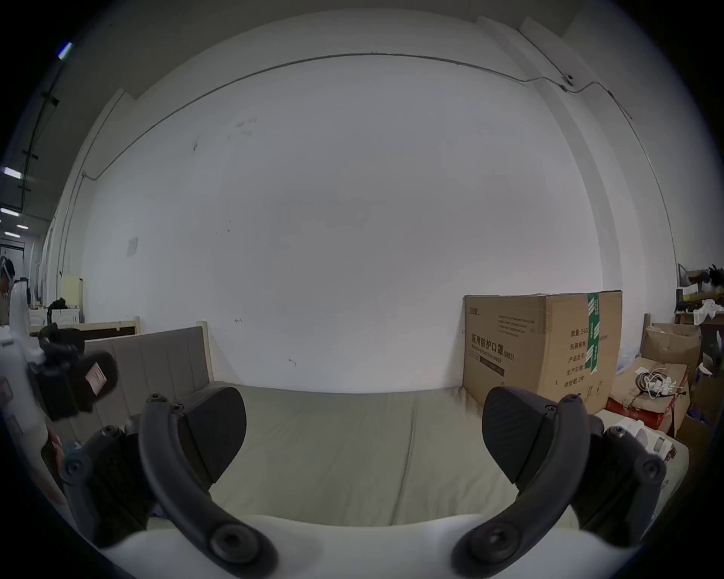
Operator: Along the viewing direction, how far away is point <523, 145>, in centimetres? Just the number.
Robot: 102.7
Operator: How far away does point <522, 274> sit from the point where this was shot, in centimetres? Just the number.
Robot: 102.6
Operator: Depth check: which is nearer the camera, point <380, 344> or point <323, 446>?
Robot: point <323, 446>
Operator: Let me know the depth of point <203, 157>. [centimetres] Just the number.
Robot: 116.6
